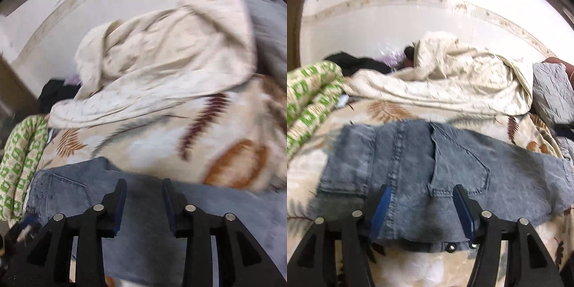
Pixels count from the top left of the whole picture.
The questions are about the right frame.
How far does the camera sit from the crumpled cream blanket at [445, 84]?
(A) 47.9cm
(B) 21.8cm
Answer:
A
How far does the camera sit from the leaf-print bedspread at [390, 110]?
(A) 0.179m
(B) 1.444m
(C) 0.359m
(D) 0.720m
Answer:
C
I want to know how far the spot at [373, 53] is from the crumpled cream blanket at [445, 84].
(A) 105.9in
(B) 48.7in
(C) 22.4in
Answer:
C
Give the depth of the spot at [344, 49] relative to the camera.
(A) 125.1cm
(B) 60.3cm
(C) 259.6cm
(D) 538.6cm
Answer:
B
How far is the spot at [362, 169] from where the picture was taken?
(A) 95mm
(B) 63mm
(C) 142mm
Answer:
C
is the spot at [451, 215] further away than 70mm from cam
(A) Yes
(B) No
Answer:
A
